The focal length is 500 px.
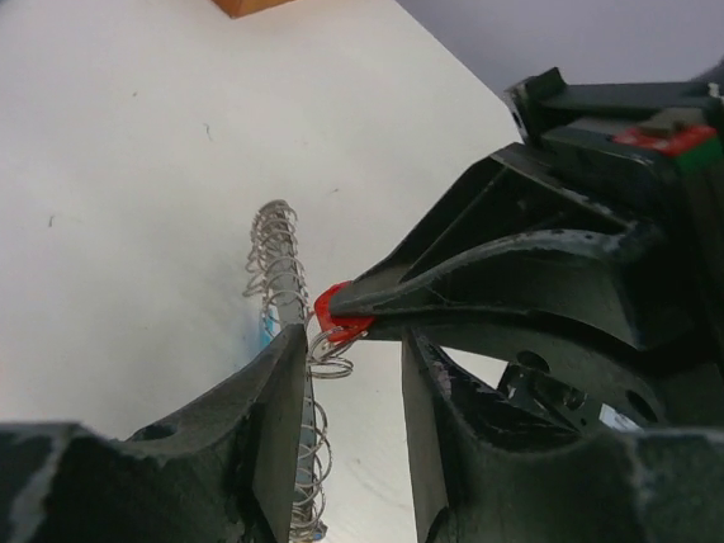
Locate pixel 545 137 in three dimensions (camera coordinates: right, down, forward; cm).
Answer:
(4.3, -3.1, 11.6)

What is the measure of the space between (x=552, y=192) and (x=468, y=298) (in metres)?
0.035

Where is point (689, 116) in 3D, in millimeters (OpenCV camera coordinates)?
(54, -26, 81)

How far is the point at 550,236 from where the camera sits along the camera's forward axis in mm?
96

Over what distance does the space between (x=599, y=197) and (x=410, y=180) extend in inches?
14.93

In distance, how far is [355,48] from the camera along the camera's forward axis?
0.529 metres

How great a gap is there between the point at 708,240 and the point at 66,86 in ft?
1.291

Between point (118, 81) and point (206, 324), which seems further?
point (118, 81)

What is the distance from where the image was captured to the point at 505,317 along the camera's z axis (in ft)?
0.417

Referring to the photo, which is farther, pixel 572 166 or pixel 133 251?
pixel 133 251

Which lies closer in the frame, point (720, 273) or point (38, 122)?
point (720, 273)

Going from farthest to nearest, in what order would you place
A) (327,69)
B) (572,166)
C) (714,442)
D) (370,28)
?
(370,28) > (327,69) > (572,166) > (714,442)

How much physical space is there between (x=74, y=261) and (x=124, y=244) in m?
0.031

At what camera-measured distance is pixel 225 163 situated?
37.7 cm

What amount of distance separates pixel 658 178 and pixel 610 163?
0.045 feet

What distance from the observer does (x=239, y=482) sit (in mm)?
64

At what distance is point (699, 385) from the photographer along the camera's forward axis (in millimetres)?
89

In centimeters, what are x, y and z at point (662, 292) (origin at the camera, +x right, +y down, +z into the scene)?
(5.0, 0.3, 8.2)

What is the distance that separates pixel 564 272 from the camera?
96 mm

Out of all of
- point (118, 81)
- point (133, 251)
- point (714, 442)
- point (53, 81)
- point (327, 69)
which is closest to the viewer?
point (714, 442)

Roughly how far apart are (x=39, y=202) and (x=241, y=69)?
212 millimetres

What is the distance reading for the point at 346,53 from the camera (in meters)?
0.516

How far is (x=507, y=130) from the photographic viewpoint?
60.3 centimetres
